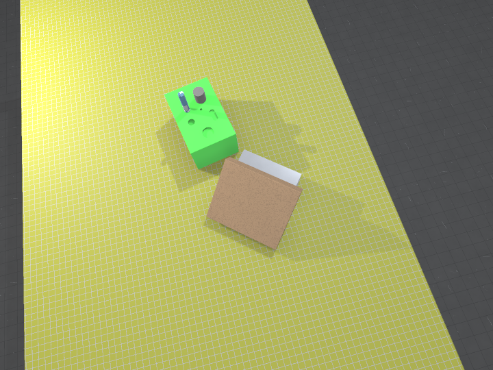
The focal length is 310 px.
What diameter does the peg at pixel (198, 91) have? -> 19mm
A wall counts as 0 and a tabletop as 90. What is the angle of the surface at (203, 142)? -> 90°
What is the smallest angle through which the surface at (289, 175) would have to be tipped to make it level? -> 0°
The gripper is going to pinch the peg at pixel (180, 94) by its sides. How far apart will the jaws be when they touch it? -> 10mm
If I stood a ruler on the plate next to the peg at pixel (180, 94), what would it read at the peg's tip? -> 46mm
